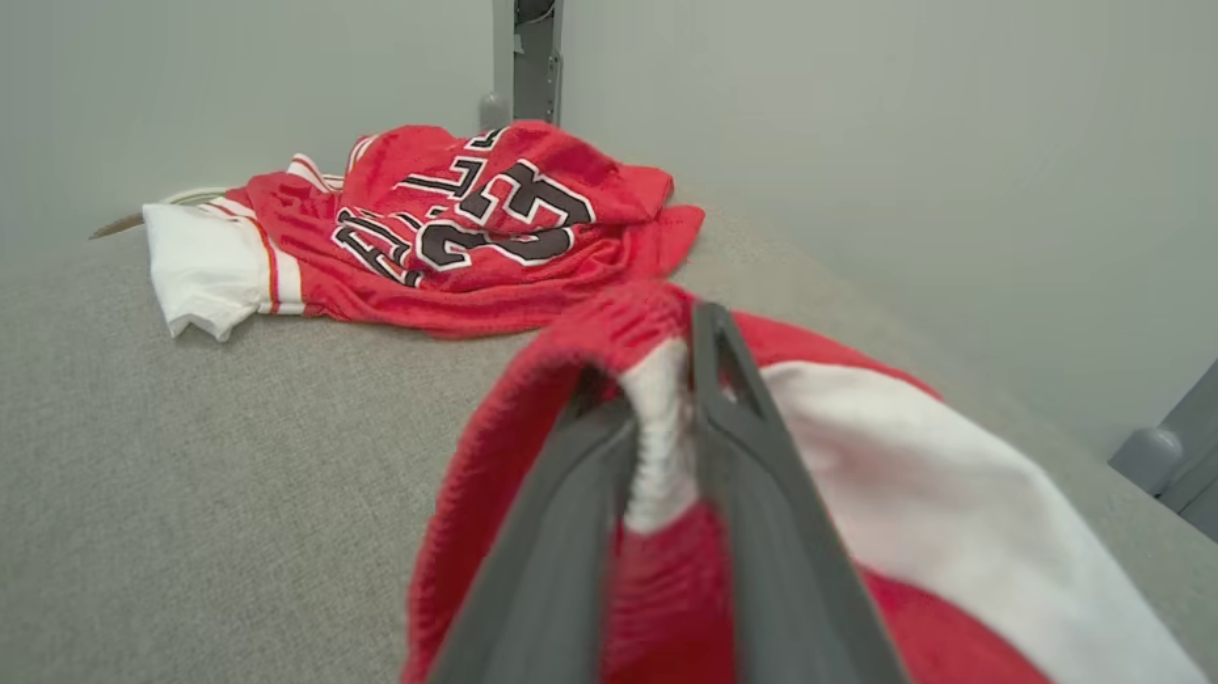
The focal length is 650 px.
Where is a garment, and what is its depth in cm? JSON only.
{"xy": [467, 232], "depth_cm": 33.4}
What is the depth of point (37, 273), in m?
0.336
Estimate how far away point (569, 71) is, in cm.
106.9
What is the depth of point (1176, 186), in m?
0.483
